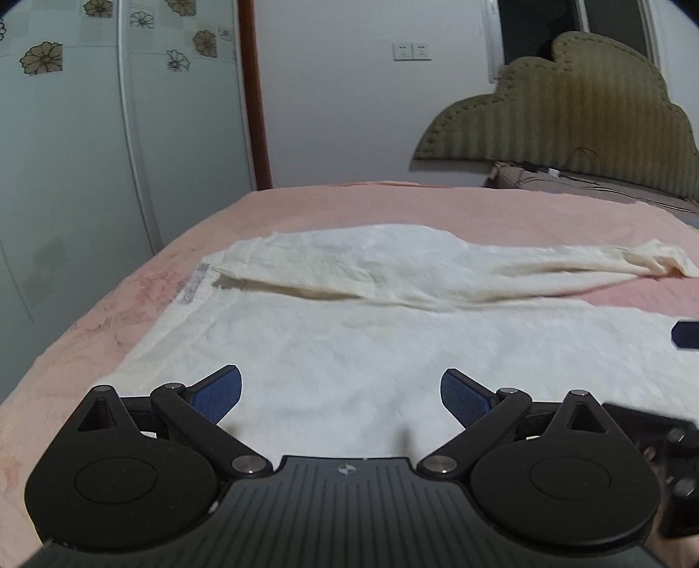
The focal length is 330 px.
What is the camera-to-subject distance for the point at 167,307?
1.109ft

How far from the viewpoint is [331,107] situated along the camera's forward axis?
145.8 centimetres

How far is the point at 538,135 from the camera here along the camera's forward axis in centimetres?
124.5

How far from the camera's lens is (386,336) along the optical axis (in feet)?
0.973

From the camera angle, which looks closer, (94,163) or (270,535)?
(270,535)

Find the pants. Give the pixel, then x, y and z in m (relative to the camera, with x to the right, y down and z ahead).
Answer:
[350,350], at (0.005, 0.047, 0.283)

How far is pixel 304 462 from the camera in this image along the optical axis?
0.209 ft

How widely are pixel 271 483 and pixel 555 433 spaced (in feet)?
0.230

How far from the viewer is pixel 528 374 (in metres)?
0.239

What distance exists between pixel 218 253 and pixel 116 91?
0.783 m

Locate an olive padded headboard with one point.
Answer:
[568,114]

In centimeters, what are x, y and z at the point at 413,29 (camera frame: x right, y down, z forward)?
(34.4, -130.9, 117.4)

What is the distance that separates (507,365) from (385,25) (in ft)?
5.514

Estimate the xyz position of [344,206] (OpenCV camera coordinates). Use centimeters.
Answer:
(0.1, -18.4, 65.1)

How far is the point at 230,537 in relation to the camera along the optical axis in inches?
1.62

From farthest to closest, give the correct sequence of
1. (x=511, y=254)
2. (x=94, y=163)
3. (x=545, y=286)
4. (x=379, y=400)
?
(x=94, y=163) > (x=511, y=254) > (x=545, y=286) > (x=379, y=400)

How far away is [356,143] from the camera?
1.533 metres

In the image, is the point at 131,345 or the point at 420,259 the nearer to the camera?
the point at 131,345

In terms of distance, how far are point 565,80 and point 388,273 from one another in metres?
1.621
